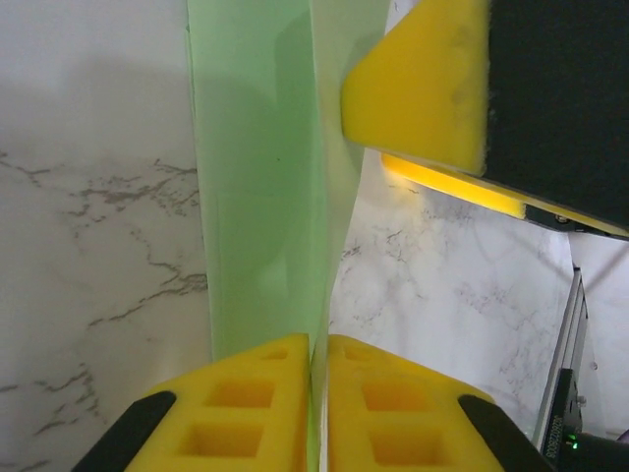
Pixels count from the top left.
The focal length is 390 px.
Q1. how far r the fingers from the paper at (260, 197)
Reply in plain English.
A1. Looks like 42 mm.

